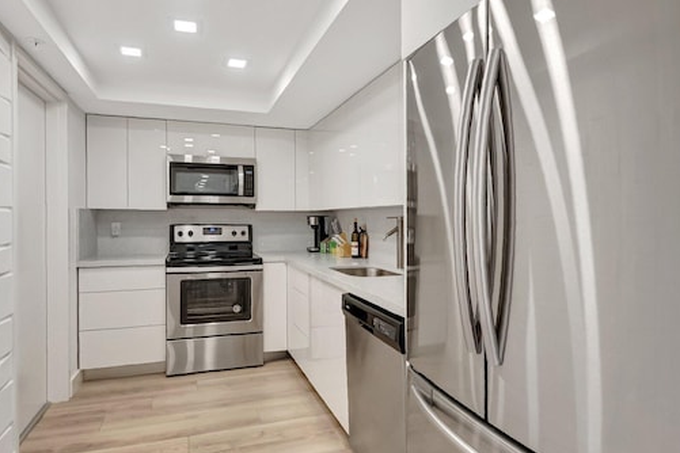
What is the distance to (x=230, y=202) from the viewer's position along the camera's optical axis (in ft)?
12.2

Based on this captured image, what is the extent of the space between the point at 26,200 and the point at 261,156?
1980 millimetres

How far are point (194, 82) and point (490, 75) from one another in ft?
8.68

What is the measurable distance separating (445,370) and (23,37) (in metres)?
2.41

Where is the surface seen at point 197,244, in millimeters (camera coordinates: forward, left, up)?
(3866, 1383, -176)

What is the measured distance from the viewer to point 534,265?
36.1 inches

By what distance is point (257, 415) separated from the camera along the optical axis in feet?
8.58

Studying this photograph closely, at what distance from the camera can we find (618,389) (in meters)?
0.76

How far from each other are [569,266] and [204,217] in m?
3.59

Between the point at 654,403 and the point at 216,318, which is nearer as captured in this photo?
the point at 654,403

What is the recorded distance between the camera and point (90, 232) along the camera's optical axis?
135 inches

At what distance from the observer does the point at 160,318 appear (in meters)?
3.26

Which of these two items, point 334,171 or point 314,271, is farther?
point 334,171

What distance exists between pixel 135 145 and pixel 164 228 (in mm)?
832

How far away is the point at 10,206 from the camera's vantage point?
180cm

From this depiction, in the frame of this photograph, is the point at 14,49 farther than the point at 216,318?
No

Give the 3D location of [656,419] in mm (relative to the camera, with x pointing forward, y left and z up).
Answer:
(709, -522, -320)

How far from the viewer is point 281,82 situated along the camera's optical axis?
2.92m

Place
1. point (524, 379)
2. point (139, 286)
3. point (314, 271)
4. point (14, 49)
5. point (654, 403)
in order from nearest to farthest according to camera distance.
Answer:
point (654, 403)
point (524, 379)
point (14, 49)
point (314, 271)
point (139, 286)

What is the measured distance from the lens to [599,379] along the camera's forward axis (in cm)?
79

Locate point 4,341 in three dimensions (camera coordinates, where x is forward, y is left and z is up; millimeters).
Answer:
(1761, 1515, -518)

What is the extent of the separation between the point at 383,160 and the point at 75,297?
2501 mm

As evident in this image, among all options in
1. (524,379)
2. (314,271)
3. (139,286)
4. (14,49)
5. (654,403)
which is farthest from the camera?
(139,286)
